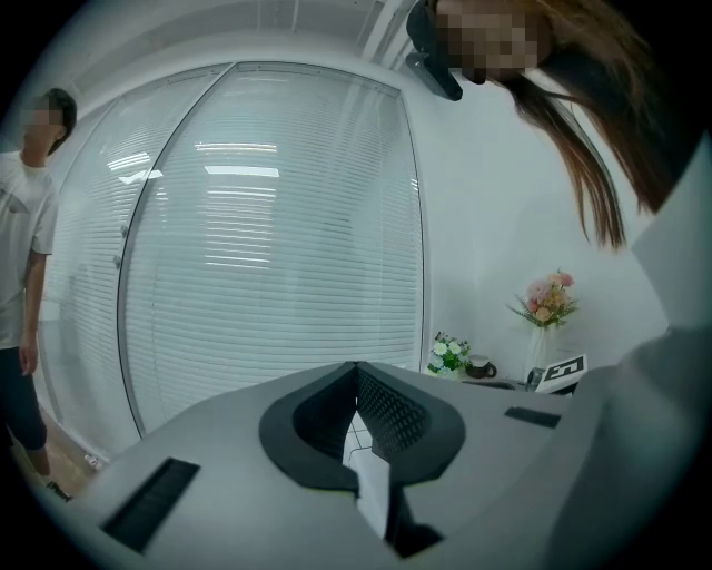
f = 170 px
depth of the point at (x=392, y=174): 610 millimetres.
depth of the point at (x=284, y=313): 453 millimetres.
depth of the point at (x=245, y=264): 427 millimetres.
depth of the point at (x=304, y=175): 499 millimetres.
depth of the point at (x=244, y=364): 402 millimetres.
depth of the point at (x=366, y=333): 526 millimetres.
